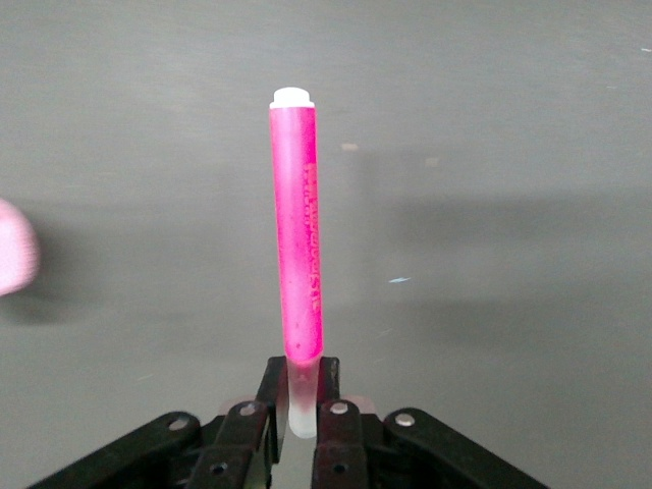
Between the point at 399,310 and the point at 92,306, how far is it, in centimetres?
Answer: 23.8 centimetres
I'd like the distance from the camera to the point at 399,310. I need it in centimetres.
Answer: 28.5 centimetres
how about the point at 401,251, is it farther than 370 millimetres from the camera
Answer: no
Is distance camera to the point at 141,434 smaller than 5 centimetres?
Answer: no
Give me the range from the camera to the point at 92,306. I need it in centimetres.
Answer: 30.7 centimetres
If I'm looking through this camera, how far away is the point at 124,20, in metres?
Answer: 0.251 metres
